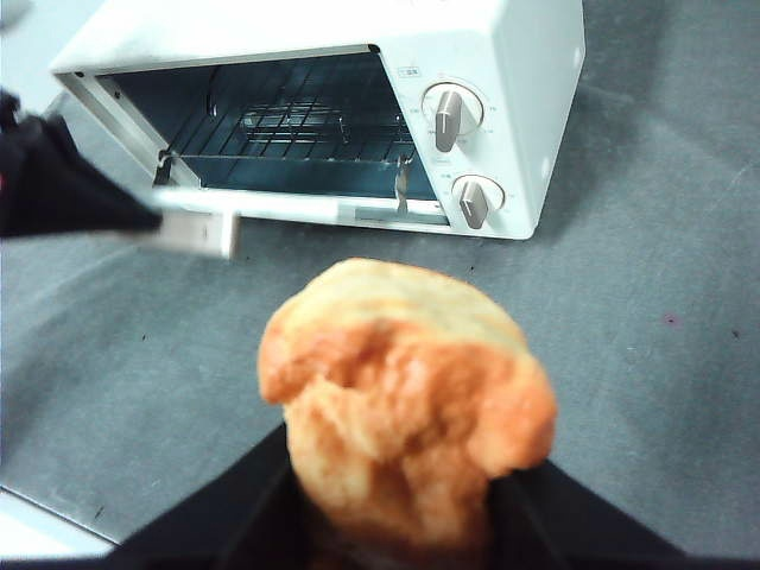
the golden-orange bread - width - 4.5 centimeters.
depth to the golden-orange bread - 7.8 centimeters.
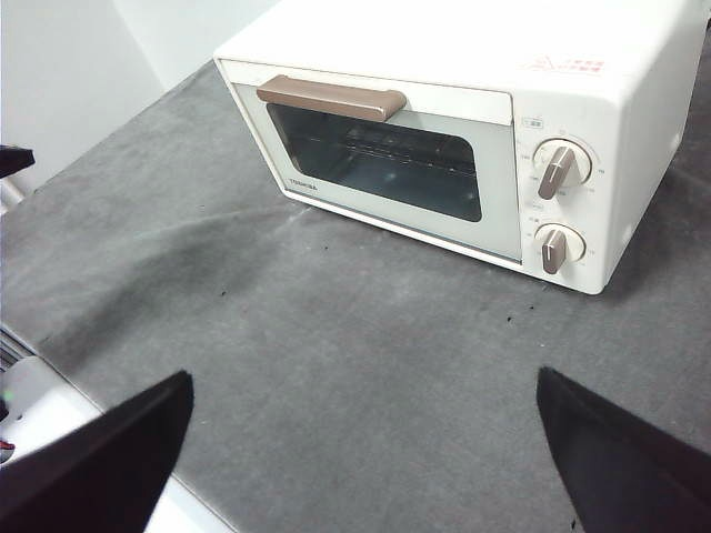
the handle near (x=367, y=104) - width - 2.3 centimeters.
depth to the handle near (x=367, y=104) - 35.4 centimeters.
